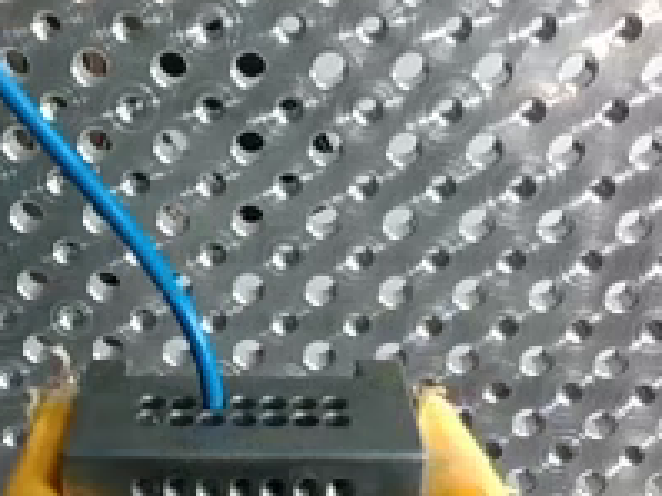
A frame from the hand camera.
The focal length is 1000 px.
The point at (x=344, y=98) is at a depth of 25.7 centimetres.
The depth of the grey connector seen at (x=241, y=447) is 10.9 centimetres.
Along the camera's viewing axis, the point at (x=653, y=44) is 25.5 centimetres out.
